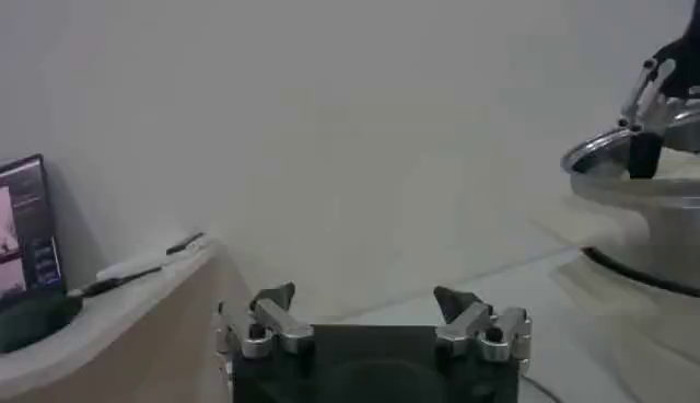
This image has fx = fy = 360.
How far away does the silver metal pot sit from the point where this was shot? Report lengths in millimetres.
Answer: 224 mm.
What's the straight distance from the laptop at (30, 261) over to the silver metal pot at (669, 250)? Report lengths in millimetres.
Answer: 821 mm.
